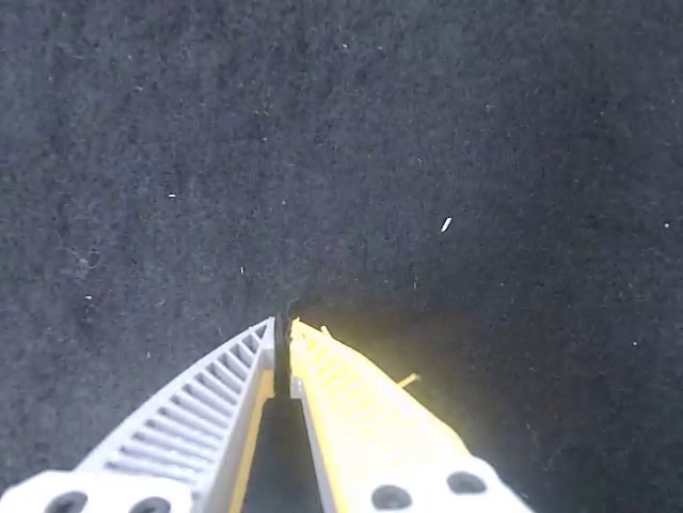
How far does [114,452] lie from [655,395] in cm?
13.6

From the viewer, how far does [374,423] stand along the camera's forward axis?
0.090 metres

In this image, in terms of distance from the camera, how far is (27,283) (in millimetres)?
135

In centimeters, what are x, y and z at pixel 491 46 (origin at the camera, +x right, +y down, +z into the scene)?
(4.6, -5.7, 13.8)

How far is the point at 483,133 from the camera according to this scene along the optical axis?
5.40 inches

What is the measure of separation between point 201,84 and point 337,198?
5.0cm

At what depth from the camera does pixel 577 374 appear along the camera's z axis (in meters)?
0.134

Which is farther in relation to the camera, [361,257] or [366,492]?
[361,257]

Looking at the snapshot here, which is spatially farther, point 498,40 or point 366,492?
point 498,40

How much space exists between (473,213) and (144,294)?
9.5 cm

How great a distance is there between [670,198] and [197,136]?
5.26 inches

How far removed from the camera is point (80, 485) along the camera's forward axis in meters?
0.069

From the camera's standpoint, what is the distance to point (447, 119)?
137 millimetres

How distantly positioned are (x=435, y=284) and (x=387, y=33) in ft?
0.237

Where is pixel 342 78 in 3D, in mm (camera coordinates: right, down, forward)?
(4, -49, 138)

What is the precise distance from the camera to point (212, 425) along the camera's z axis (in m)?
0.089

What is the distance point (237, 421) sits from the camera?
92mm

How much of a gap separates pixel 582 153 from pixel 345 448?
0.346 feet

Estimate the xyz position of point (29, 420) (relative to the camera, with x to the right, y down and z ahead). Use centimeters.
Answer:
(-8.4, 4.8, 13.6)

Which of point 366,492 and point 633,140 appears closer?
point 366,492

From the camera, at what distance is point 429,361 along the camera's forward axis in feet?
0.444
